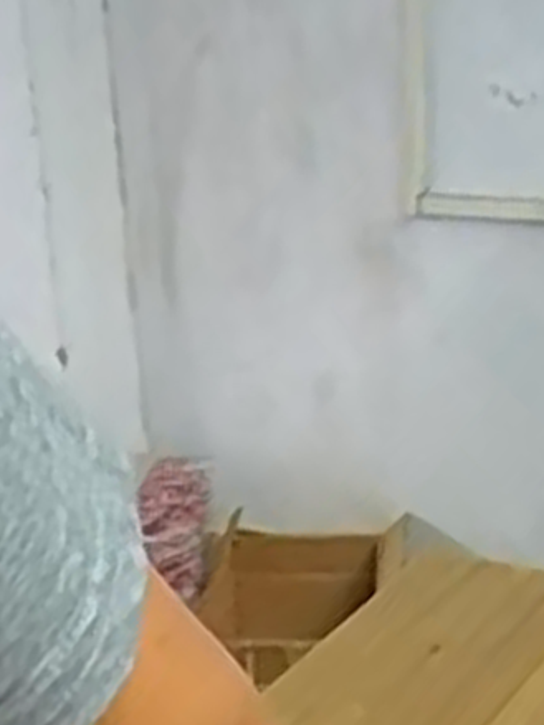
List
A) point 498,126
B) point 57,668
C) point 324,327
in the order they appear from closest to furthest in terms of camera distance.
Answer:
point 57,668 → point 498,126 → point 324,327

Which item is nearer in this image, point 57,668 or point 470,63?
point 57,668

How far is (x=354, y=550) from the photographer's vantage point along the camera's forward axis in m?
1.774

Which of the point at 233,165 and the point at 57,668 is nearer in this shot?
the point at 57,668

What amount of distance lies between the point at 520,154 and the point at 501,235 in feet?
0.374

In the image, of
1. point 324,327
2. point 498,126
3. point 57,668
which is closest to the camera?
point 57,668

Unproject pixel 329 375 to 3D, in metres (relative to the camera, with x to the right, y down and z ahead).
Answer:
(0.082, 0.018, 1.853)

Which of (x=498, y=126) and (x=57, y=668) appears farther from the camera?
(x=498, y=126)

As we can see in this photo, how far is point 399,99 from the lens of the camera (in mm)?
1728

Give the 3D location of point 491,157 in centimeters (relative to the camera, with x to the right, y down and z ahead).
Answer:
(27.7, -25.8, 163.9)

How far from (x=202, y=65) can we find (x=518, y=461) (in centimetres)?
70.8

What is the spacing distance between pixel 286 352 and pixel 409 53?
453 mm

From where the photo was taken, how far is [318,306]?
6.084 feet

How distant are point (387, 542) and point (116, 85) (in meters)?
0.754

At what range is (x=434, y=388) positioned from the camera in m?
1.765

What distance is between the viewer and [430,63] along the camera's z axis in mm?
1671

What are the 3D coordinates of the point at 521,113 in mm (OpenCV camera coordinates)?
(303, -303, 1578)

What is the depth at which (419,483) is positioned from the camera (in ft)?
5.834

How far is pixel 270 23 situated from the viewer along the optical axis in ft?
5.932

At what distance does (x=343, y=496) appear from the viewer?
1.814 m

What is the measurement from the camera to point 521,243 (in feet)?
5.385

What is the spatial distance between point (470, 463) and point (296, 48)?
2.007 ft

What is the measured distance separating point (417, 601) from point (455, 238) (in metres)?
0.709
